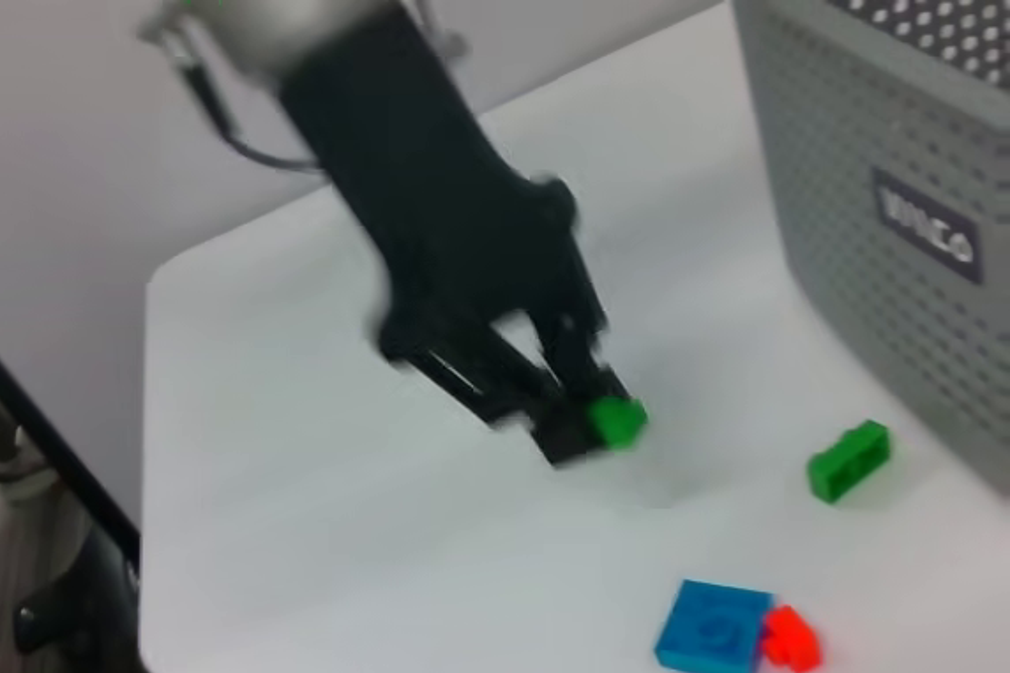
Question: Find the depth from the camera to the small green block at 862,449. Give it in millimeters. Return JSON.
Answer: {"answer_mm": 387}

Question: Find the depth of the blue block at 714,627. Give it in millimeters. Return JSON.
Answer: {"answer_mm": 357}

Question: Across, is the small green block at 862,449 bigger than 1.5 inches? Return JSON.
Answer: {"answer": false}

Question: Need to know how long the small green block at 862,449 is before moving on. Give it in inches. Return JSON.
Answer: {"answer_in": 1.3}

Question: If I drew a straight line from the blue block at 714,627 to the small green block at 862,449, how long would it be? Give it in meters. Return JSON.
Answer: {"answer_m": 0.089}

